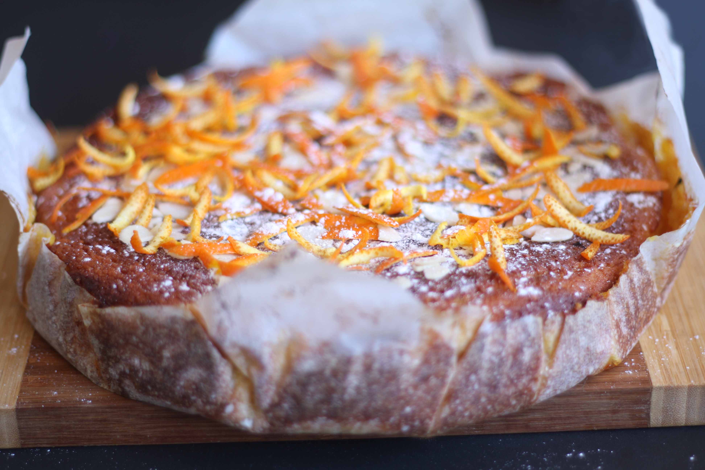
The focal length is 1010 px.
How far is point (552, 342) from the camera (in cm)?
32.1
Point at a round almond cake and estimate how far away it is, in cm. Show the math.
Position in the image: (345, 244)
Opposite edges: (25, 254), (681, 254)
Size in the image = 681 − 25 = 656 px
Actual size ≈ 22.5 cm
Depth = focal length × actual size / size in the image = 1010 × 22.5 / 656 = 34.6 cm
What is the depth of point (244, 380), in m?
0.313
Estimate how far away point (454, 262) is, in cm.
33.6
